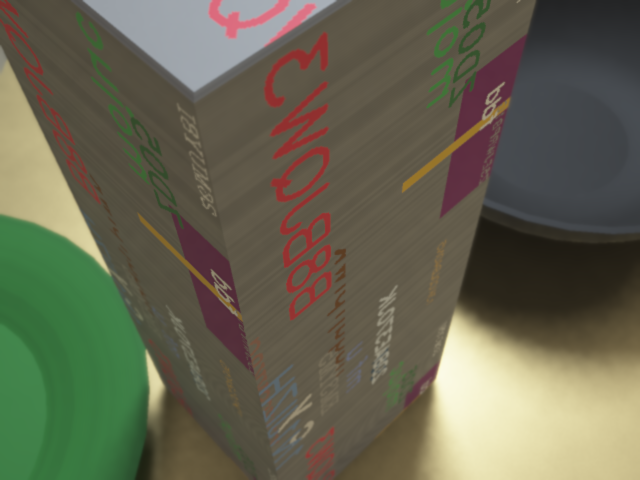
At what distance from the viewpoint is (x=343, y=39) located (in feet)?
0.353

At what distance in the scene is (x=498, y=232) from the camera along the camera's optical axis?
33.3cm

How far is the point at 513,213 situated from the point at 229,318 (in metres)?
0.160

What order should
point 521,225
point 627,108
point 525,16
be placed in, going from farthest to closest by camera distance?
point 627,108 → point 521,225 → point 525,16

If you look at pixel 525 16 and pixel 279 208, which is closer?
pixel 279 208

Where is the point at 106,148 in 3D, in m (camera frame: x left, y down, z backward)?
(0.039, -0.017, -0.139)

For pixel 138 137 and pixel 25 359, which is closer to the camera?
pixel 138 137

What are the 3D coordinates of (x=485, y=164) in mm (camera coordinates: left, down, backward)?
(-40, -18, -183)

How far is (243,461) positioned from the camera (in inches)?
10.03

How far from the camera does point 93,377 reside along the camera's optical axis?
11.26 inches

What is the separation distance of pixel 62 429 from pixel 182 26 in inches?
8.60

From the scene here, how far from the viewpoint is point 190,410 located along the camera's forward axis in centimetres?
28.0

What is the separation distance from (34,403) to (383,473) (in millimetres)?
135

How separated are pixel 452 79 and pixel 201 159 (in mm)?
59

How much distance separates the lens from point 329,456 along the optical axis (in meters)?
0.249

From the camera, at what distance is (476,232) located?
334mm

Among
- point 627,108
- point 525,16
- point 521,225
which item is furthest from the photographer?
point 627,108

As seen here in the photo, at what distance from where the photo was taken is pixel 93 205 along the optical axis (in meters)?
0.182

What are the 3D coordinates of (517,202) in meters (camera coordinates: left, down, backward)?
(-0.088, -0.017, -0.336)

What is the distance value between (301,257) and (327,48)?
0.047 meters

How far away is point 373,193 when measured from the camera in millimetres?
147

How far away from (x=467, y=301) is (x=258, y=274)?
196mm

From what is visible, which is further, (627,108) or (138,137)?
(627,108)
